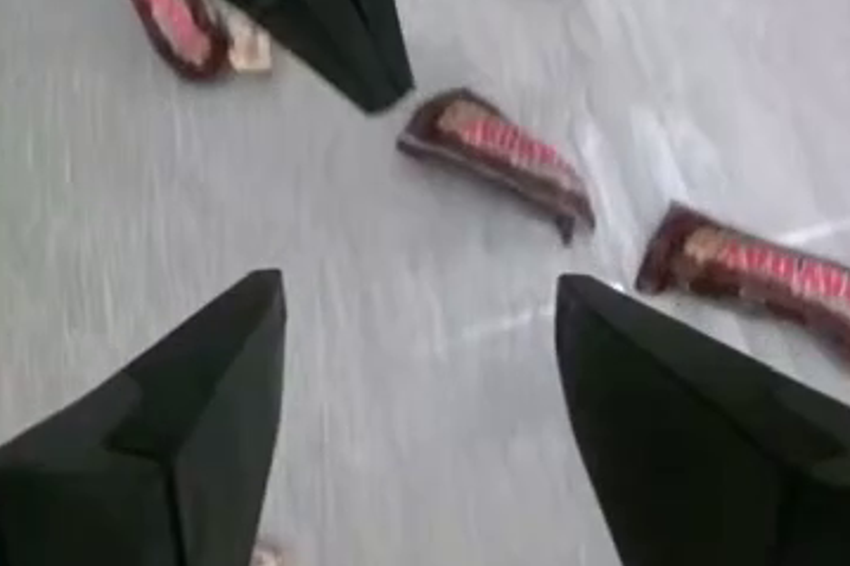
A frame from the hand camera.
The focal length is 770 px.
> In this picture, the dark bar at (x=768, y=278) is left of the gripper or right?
Right.
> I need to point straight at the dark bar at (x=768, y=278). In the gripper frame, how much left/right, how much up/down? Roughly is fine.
16 cm to the right, then 9 cm down.
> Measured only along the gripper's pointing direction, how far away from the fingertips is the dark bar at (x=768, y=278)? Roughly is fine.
17 cm.
